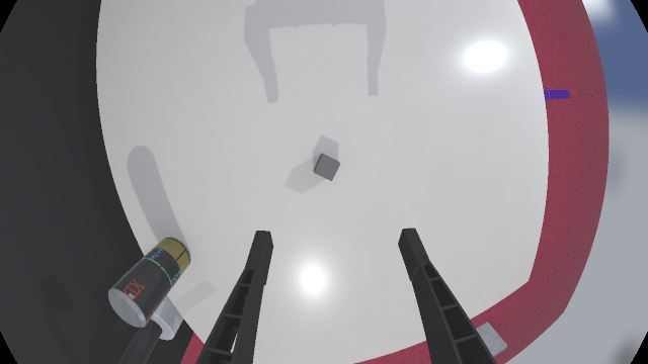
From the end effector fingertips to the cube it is one hundred millimetres.
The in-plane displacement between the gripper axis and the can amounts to one hundred ninety-five millimetres left and sixty-eight millimetres down.
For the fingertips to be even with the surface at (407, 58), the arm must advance one hundred sixty-six millimetres.
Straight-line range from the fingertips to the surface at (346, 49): two hundred seven millimetres.
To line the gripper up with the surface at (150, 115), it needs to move two hundred thirty-three millimetres left.
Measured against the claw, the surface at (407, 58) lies right.
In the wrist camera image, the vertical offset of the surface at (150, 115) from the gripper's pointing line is seventy-two millimetres up.
